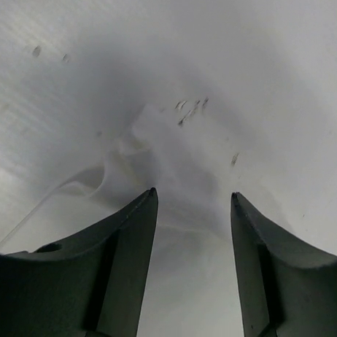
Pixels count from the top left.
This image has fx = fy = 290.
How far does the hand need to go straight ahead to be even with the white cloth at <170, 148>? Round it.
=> ~0.04 metres.
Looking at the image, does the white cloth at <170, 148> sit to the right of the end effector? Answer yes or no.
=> No.
